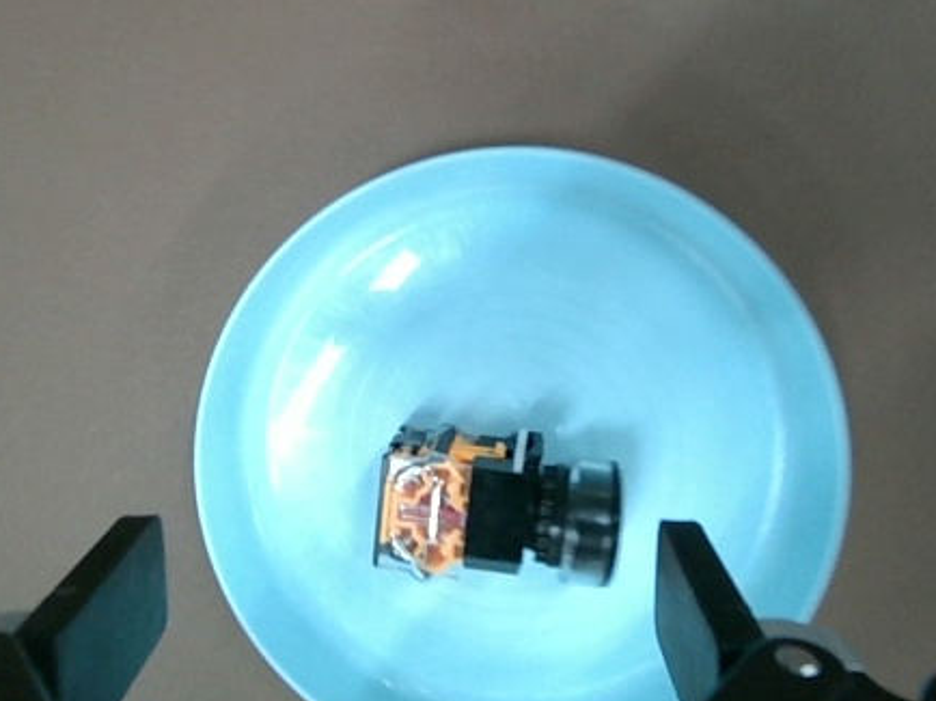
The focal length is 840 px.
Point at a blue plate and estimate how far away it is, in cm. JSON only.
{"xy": [490, 290], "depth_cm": 23.9}
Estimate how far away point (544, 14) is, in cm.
24.2
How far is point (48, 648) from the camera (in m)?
0.11
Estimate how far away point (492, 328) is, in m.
0.24
